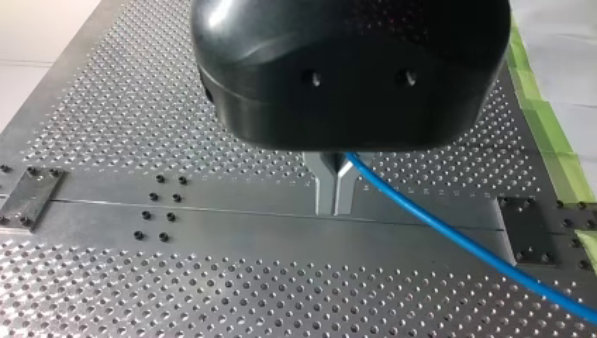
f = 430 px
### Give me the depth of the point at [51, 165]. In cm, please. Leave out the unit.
58.7

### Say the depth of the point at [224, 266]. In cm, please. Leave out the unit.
49.2

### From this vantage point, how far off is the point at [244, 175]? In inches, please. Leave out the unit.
23.0

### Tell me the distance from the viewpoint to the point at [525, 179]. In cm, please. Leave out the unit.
59.0

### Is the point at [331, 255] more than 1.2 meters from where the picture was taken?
No.

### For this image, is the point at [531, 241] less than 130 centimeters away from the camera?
Yes.

